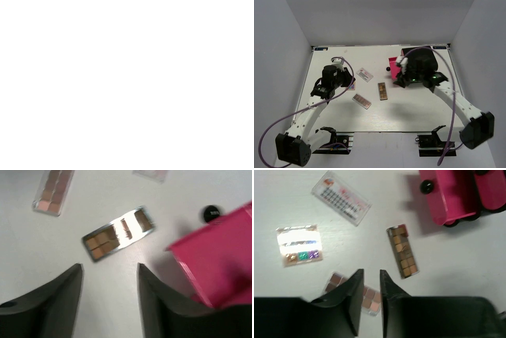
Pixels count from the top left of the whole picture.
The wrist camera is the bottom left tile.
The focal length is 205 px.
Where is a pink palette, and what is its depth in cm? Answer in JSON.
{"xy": [56, 181], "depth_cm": 39.1}
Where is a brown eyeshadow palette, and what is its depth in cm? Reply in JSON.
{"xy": [117, 233], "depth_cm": 37.6}
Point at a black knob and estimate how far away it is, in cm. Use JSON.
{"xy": [209, 213], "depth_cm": 29.4}
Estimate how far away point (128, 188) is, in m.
0.396
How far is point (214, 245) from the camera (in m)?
0.301
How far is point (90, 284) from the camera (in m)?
0.358
